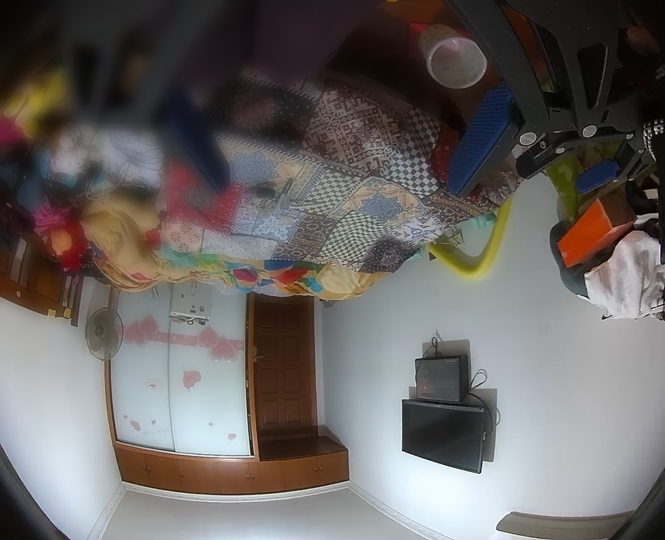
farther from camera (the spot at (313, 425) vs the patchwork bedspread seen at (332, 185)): The spot at (313, 425)
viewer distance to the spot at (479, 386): 1.21 m
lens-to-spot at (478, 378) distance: 1.23 m
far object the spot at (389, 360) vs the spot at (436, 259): The spot at (389, 360)
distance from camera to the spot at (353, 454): 2.23 m
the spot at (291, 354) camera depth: 3.05 m
